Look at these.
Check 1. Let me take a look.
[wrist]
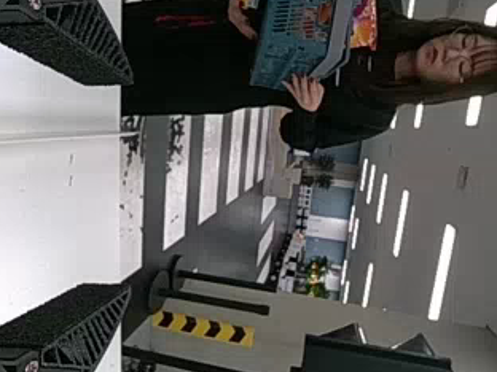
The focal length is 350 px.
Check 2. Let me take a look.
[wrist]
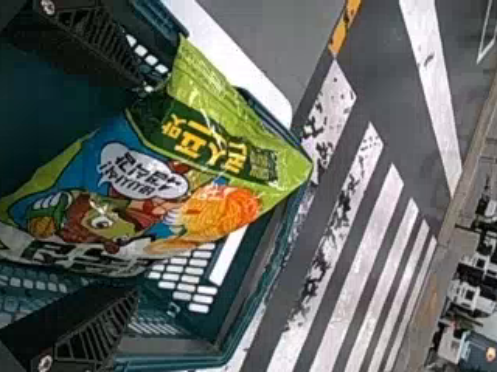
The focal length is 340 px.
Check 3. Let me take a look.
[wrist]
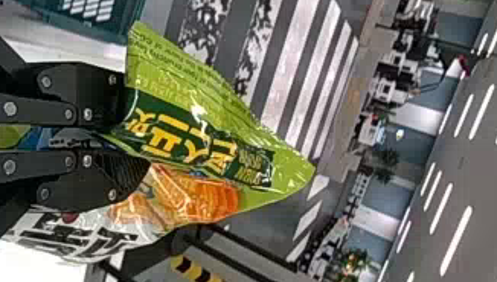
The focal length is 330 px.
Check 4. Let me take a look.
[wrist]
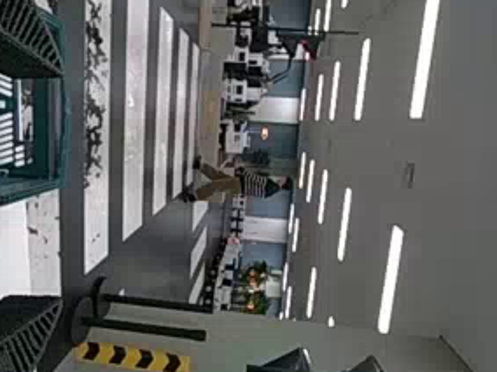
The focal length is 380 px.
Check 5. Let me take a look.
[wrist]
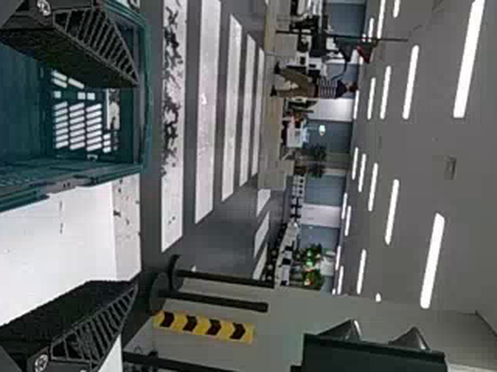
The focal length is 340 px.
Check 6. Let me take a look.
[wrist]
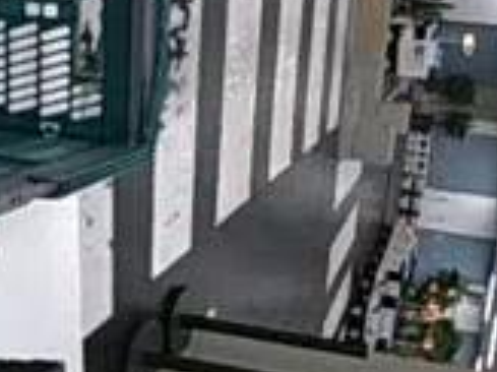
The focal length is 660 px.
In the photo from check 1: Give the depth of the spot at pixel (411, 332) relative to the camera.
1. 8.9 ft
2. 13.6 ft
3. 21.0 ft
1.

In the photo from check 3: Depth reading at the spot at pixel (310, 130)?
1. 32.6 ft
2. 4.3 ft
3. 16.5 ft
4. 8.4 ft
3.

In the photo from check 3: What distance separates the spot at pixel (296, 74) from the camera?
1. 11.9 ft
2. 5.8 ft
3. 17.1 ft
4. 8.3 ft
1.

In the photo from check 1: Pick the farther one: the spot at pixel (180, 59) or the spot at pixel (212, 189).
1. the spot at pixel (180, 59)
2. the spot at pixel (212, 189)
2.

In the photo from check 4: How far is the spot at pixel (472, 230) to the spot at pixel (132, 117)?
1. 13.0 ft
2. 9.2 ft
2.

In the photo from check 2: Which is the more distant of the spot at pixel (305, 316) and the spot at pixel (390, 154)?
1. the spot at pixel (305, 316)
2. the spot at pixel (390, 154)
2.

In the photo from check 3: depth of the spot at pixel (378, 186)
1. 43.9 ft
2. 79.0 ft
1.

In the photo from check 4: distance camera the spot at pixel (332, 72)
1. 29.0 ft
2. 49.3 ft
1.

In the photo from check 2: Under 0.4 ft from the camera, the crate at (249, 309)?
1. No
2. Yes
1.

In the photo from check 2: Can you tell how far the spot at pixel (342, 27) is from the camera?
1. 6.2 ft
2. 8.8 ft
1.

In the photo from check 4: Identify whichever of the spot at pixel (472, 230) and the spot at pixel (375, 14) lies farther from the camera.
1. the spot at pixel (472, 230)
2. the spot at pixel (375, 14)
2.

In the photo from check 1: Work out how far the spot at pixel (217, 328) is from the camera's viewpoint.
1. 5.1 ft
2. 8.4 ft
2.

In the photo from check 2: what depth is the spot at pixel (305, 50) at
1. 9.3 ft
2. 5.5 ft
2.

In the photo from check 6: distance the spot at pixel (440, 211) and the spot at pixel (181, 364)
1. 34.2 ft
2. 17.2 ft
1.

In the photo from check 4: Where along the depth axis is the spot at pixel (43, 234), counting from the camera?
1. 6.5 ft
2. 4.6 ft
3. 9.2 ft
1.

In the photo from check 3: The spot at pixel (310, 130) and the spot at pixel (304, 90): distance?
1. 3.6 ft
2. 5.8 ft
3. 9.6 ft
1.

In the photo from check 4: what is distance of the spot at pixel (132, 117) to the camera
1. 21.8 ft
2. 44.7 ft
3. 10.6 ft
3.

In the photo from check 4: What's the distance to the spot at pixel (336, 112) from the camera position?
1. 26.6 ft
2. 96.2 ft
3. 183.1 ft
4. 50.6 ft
1.

